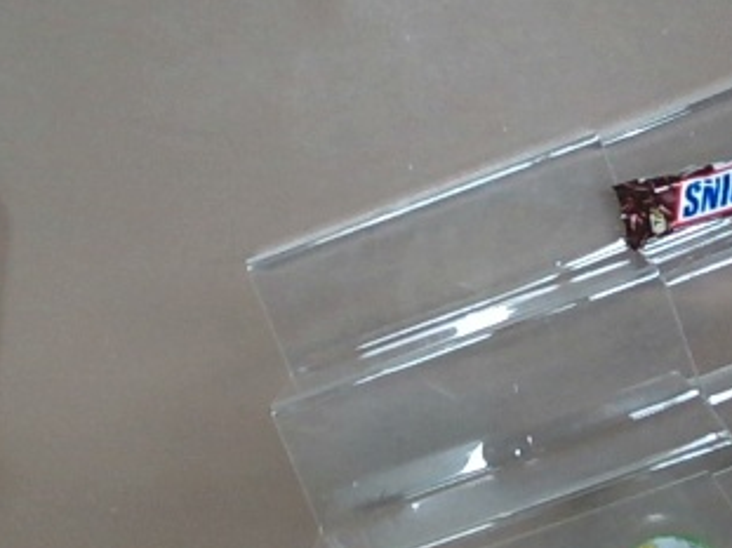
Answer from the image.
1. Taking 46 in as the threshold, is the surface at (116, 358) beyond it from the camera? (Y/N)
N
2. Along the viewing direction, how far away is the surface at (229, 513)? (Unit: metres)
0.623 m.
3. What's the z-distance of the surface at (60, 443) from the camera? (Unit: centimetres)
62.9 cm.
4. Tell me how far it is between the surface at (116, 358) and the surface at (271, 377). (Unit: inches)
approx 3.9 in
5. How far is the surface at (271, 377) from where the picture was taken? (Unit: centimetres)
Roughly 60.7 cm.
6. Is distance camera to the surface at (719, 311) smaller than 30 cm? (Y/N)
N
